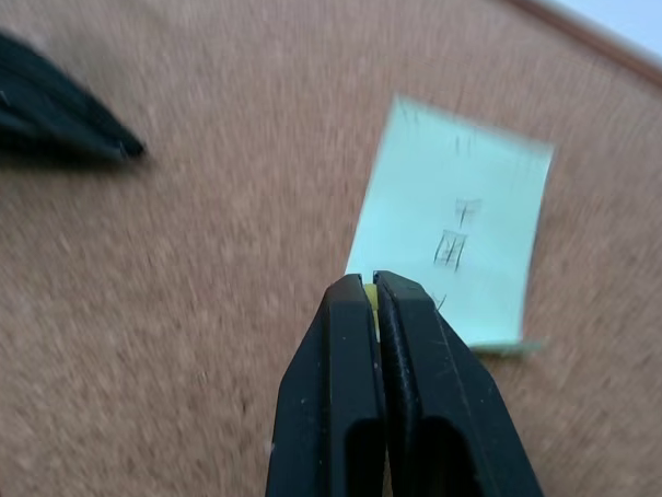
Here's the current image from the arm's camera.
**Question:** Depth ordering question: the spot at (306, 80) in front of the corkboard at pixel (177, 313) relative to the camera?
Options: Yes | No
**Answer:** No

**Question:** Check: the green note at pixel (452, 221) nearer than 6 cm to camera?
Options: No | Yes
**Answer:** No

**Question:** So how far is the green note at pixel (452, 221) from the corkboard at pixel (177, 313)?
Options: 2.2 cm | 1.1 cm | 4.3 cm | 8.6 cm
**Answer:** 8.6 cm

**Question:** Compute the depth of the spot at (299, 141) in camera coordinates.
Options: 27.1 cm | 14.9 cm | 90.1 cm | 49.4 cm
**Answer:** 14.9 cm

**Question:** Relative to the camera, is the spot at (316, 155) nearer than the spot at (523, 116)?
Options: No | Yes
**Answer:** Yes

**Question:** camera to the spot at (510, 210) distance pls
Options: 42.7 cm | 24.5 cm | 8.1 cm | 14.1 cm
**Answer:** 14.1 cm

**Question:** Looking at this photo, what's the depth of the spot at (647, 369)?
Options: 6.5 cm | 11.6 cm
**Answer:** 11.6 cm

